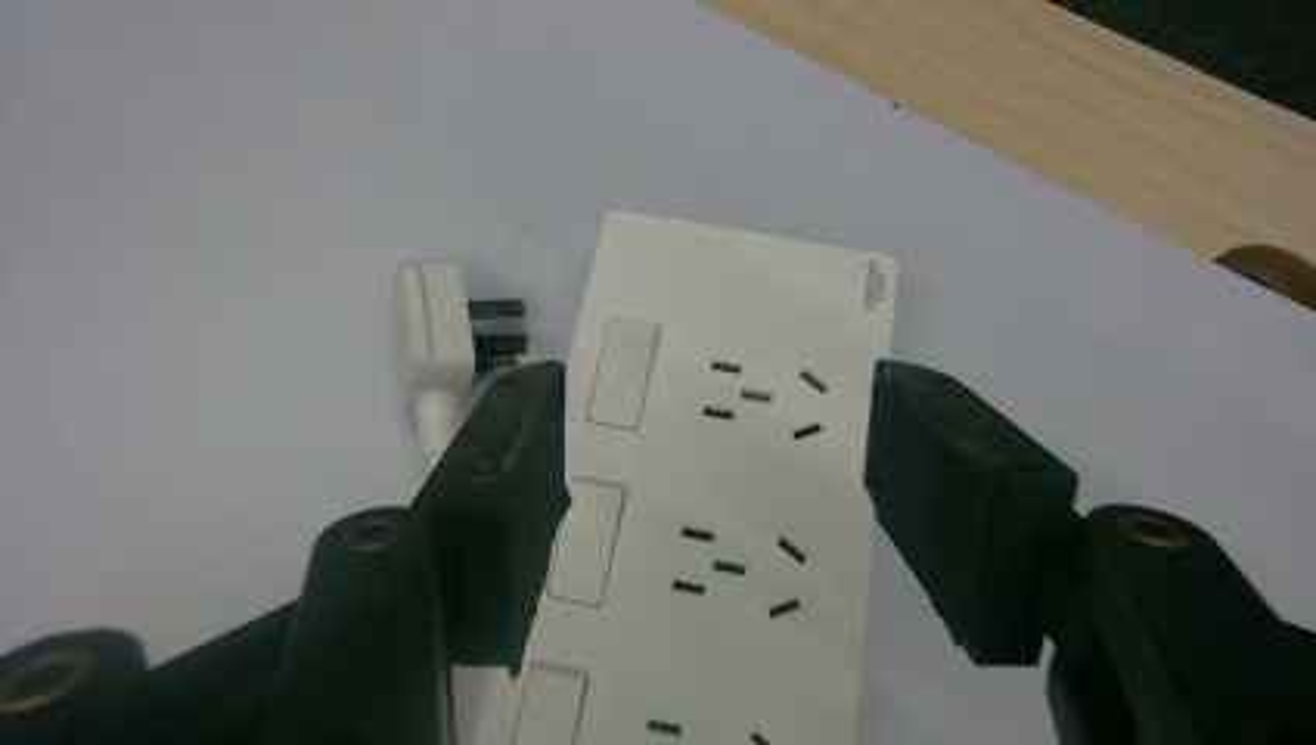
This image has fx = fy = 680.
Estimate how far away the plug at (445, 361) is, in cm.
18.0
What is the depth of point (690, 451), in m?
0.171
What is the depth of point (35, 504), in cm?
19.4
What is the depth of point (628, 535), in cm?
16.4
